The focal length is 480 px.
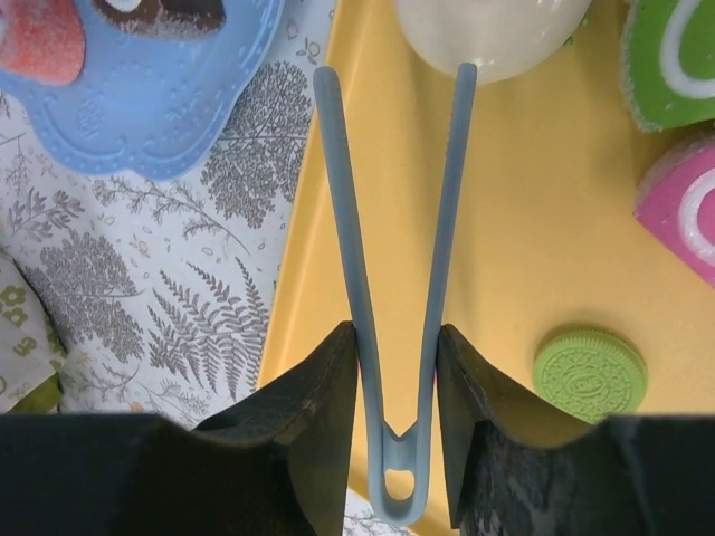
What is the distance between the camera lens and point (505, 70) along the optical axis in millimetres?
154

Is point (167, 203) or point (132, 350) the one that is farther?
point (132, 350)

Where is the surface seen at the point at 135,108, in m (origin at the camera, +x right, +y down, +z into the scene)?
(-0.122, -0.088, 0.279)

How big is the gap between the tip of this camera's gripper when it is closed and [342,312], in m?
0.11

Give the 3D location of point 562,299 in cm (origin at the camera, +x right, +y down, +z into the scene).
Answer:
(8.5, 1.3, 19.3)

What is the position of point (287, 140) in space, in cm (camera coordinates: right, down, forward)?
(-3.3, -6.2, 24.0)

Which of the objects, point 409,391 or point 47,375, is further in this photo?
point 47,375

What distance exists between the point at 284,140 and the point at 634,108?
0.16 meters

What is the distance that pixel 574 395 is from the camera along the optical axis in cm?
19.7

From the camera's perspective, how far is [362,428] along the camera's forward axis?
10.87 inches

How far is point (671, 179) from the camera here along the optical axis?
13.1 centimetres

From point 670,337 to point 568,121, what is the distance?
0.09 m

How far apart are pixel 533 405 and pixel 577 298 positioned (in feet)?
0.41

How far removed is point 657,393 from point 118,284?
34.1 cm

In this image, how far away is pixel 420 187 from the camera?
0.21 m

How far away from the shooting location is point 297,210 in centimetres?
23.4

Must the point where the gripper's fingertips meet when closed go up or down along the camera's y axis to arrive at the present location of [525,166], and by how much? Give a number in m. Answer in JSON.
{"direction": "up", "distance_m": 0.059}

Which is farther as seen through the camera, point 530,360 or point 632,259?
point 530,360

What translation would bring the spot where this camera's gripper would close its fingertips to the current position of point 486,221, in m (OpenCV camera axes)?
(0.042, -0.039, 0.050)

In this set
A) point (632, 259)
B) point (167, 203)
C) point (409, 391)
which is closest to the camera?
point (632, 259)

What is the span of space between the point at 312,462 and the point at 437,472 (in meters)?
0.22

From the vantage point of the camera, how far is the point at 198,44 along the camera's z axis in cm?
24.1

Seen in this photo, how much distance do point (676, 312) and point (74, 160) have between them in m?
0.32

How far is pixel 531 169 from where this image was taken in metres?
0.18

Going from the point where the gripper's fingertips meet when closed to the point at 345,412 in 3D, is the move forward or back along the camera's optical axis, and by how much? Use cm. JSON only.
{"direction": "back", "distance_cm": 3.9}

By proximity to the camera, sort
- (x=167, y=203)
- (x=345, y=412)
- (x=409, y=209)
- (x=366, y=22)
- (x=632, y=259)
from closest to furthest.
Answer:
(x=345, y=412)
(x=632, y=259)
(x=366, y=22)
(x=409, y=209)
(x=167, y=203)

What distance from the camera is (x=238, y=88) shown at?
0.22 metres
